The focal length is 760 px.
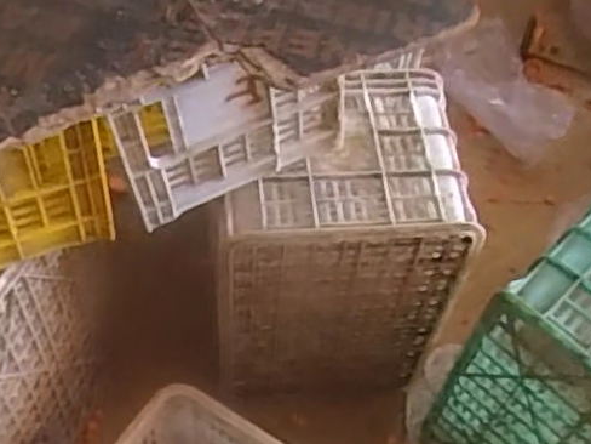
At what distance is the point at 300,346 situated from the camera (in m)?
1.236

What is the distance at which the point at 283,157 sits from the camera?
3.219 ft

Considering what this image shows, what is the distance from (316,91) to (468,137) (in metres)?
1.064

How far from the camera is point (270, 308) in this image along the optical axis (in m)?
1.129

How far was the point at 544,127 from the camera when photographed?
5.654 feet

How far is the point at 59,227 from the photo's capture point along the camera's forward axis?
2.848ft

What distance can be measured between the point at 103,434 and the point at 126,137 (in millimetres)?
717

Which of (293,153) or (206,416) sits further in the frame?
(206,416)

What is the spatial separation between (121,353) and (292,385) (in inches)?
12.07

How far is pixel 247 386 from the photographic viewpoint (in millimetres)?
1322

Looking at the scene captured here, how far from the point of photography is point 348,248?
102.3 centimetres

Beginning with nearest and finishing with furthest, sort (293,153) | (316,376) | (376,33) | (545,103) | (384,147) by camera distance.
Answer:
(376,33) → (293,153) → (384,147) → (316,376) → (545,103)

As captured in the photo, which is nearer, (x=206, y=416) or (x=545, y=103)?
(x=206, y=416)

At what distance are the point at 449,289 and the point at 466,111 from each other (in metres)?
0.883

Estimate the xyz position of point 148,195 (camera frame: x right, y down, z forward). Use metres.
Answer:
(-0.175, -0.031, 0.907)

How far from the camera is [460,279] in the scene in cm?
112.4

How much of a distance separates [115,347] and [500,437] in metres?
0.658

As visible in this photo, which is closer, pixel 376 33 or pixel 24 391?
pixel 376 33

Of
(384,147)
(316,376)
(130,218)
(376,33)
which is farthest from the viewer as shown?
(130,218)

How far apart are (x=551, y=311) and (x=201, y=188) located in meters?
0.463

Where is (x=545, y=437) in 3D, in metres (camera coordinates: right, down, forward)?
(0.350, 0.301, 1.080)

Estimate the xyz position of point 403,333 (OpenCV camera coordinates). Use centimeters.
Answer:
(17.6, 18.0, 124.7)

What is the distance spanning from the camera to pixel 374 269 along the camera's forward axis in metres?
1.079
